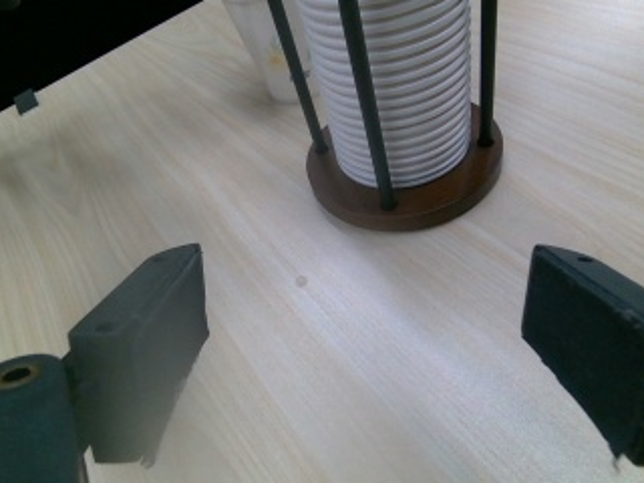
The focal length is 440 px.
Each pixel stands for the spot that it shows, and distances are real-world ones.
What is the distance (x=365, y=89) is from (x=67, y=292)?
204 mm

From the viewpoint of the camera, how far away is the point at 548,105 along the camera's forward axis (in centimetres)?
24.9

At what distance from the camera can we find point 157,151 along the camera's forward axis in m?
0.322

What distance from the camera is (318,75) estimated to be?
0.650 feet

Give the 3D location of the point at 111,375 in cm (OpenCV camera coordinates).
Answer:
(-3.2, 2.1, 6.7)

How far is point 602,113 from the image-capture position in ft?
0.772

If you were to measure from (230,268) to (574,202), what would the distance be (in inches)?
6.82

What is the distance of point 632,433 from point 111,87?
461 millimetres

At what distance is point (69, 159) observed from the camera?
13.72 inches

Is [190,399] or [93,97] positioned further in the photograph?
[93,97]

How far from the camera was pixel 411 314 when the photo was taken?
7.47 inches

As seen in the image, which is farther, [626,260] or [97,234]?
[97,234]

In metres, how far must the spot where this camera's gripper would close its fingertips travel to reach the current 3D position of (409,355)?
0.082

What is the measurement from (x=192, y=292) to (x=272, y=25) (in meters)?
0.232

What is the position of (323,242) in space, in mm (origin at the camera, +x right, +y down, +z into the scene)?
(1, 0, 228)

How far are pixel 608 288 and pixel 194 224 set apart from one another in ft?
0.748

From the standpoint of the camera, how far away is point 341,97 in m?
0.192

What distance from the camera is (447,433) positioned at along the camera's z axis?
0.157m

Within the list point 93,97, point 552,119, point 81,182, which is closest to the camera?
point 552,119

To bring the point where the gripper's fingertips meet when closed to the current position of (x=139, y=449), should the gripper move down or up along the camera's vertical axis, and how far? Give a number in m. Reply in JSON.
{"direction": "down", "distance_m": 0.028}

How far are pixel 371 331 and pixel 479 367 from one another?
4.6 centimetres

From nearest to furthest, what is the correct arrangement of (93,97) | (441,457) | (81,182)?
(441,457) < (81,182) < (93,97)

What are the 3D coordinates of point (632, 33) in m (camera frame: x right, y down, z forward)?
(0.196, -0.131, 0.272)

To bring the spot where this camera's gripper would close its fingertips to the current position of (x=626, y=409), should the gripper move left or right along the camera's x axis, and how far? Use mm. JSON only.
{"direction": "right", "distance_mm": 36}

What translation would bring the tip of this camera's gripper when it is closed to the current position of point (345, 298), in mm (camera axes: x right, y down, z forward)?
(1, 20, 91)

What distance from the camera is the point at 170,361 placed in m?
0.081

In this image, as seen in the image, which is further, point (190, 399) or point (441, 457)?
point (190, 399)
